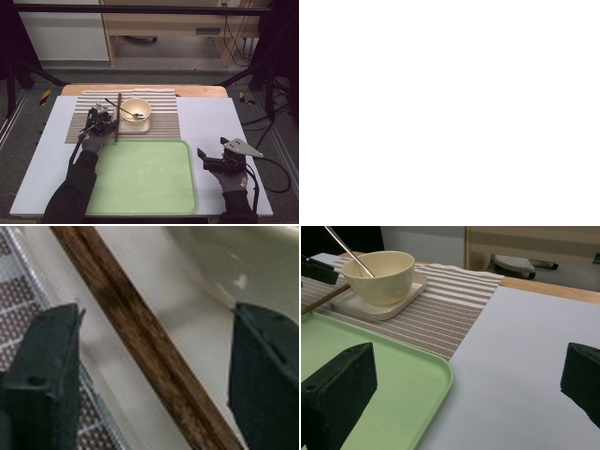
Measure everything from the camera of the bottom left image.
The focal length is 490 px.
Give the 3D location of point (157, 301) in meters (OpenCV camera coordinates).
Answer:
(0.002, -0.013, 0.171)

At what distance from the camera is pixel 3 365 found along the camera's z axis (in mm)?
154

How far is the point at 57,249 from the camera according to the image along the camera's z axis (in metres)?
0.179

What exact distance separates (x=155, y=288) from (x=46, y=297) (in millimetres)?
41

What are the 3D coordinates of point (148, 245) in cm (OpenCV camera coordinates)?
(-0.1, -3.5, 18.5)

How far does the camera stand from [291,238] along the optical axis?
101mm

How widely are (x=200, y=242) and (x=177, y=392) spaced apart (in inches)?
1.53

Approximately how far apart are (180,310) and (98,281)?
0.035 m

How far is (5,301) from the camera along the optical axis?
167 millimetres

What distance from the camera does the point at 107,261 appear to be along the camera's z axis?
0.489 feet

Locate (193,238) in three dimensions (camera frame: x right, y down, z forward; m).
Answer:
(0.011, -0.026, 0.127)

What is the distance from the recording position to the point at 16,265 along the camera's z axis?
0.578ft

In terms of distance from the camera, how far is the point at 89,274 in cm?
14.8

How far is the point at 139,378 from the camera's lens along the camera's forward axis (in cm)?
15.4

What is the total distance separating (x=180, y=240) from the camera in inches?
5.32
